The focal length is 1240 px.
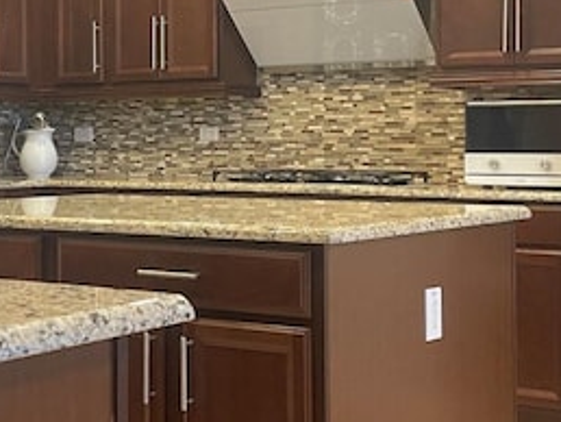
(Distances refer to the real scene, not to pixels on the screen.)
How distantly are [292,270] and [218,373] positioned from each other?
12.1 inches

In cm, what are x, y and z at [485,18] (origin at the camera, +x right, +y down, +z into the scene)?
(79, -74, 483)

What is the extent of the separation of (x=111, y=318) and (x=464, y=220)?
1.88m

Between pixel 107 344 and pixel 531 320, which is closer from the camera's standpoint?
pixel 107 344

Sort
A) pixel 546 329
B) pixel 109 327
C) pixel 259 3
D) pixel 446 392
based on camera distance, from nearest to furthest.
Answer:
pixel 109 327, pixel 446 392, pixel 546 329, pixel 259 3

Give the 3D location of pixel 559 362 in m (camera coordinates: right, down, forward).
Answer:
(0.99, 0.53, 4.58)

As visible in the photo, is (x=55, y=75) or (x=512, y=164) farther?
(x=55, y=75)

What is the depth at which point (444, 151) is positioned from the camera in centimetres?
533

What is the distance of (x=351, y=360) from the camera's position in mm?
2728

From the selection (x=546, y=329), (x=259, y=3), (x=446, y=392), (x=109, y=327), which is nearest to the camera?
(x=109, y=327)

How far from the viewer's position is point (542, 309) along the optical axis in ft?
15.1

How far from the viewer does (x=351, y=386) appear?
2.73 m

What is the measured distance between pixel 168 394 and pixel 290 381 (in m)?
0.32

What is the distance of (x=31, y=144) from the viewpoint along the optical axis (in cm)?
603

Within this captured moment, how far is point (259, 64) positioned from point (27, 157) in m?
1.26

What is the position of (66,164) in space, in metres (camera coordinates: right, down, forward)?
(-1.13, -0.24, 6.48)

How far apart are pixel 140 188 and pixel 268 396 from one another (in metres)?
2.84

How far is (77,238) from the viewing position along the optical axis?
2966 mm

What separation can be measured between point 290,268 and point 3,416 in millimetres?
1419

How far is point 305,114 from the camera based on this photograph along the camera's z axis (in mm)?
5729

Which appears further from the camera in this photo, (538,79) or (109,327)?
(538,79)

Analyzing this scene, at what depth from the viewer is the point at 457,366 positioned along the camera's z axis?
3185mm

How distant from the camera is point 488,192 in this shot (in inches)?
182
